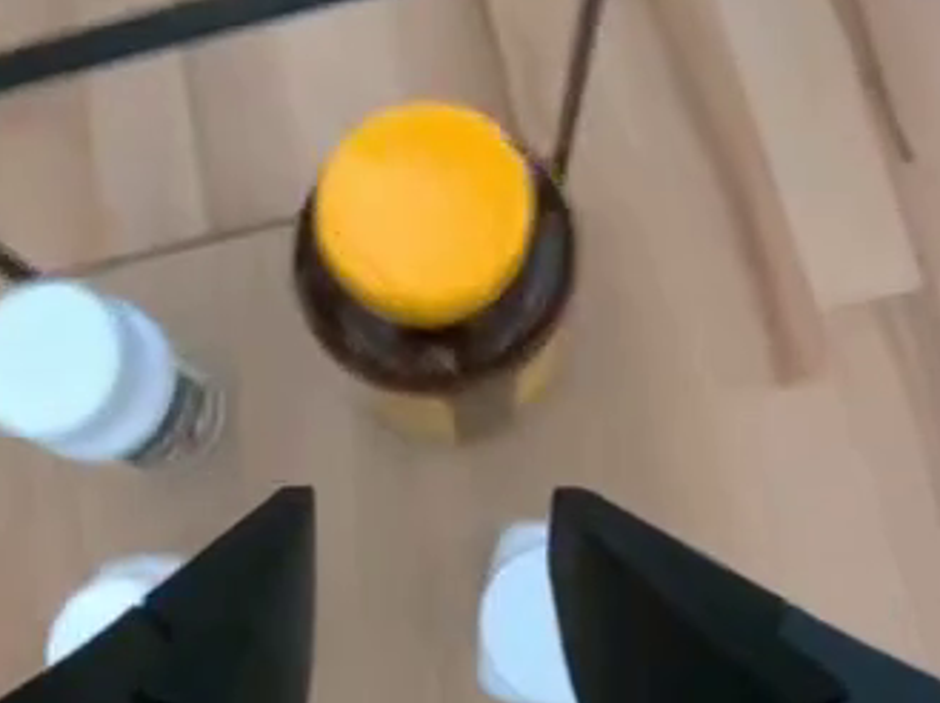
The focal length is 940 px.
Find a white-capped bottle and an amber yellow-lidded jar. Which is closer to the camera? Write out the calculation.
White-capped bottle: at (87, 387), depth: about 25.1 cm
Amber yellow-lidded jar: at (435, 218), depth: about 20.1 cm
Compare the depths: 20.1 < 25.1
Closer to the camera: amber yellow-lidded jar
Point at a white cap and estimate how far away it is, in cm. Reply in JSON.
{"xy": [524, 675], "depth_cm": 22.8}
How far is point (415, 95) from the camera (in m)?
0.41
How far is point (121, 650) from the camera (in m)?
0.07
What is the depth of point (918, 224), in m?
0.36
